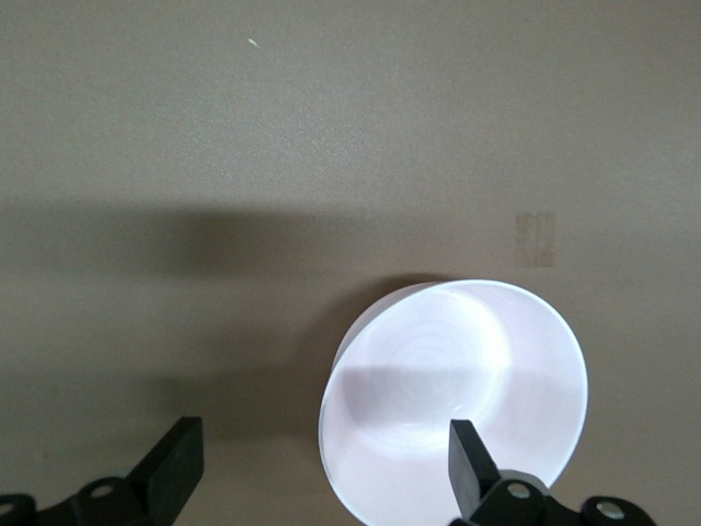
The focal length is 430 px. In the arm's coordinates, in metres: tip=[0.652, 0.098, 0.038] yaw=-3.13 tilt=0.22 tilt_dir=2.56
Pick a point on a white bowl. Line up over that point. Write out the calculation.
White bowl: at (475, 350)
Spot straight below the gripper: (323, 410)
Gap right in the image ~ 0.084 m
Gap up in the image ~ 0.005 m
Image right, in the arm's axes = (cos(yaw), sin(yaw)) = (cos(-3.13), sin(-3.13)) = (-1.000, -0.012)
Image up, in the arm's axes = (-sin(yaw), cos(yaw)) = (0.012, -1.000)
Move = gap right * image right + gap up * image up = 0.084 * (-1.000, -0.012) + 0.005 * (0.012, -1.000) = (-0.084, -0.006) m
Goal = tip + move = (0.652, 0.098) + (-0.084, -0.006) = (0.568, 0.092) m
Length of the move = sqrt((-0.084)**2 + (-0.006)**2) = 0.084 m
Lined up already (within 0.02 m)? 0.084 >= 0.02, so no
